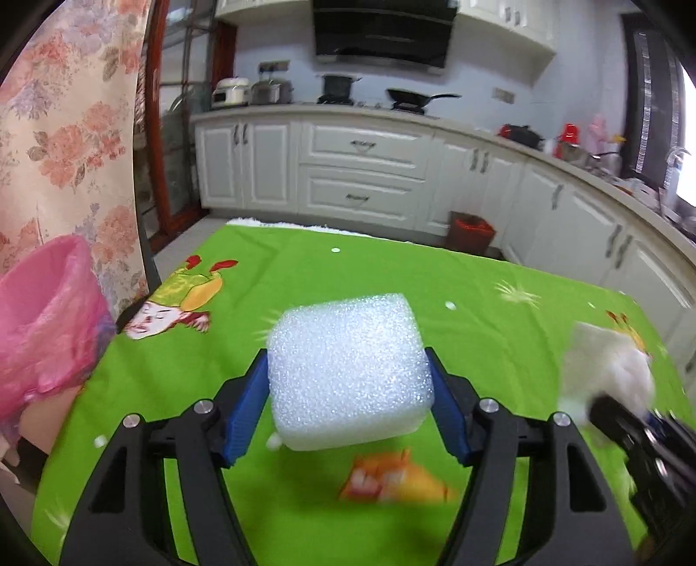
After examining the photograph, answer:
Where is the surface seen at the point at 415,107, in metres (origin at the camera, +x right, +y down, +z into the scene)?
(0.424, -1.101, 1.343)

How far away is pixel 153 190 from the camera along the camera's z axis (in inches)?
54.08

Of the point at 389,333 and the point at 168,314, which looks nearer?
the point at 389,333

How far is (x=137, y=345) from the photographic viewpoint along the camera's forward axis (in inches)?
7.12

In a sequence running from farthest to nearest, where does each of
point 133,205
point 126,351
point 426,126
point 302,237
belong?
point 426,126 > point 133,205 > point 302,237 > point 126,351

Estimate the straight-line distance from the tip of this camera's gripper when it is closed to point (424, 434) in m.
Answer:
0.09

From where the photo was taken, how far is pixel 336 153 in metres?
1.40

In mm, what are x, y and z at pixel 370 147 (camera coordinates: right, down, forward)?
(134, -771, 1348)

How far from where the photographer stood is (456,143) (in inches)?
48.95

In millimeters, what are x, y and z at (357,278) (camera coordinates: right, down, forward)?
(11, -8, 285)

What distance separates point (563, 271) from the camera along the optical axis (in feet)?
2.85

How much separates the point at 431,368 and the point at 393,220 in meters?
1.56

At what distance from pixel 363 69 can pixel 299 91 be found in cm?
51.1

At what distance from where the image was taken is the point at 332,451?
0.466 feet

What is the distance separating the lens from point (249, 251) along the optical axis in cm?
31.3

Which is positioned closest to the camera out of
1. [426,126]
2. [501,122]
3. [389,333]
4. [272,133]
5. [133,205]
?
[389,333]

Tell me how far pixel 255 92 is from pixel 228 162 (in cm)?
52.6

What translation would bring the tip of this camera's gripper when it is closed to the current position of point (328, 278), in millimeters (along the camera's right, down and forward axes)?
(-19, -44, 151)

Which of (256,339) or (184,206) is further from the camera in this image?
(184,206)

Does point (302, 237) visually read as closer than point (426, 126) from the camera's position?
Yes

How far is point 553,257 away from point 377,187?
3.375 ft

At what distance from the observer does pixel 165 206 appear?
1.48 metres

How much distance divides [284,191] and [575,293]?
160.1cm

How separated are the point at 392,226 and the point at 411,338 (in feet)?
5.13

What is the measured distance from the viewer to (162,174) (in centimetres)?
135.0

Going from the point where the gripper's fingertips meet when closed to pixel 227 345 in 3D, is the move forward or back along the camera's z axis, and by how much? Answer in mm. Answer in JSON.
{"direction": "forward", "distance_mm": 68}

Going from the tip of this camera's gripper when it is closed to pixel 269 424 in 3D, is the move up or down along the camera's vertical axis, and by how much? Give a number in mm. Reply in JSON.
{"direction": "down", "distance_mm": 54}
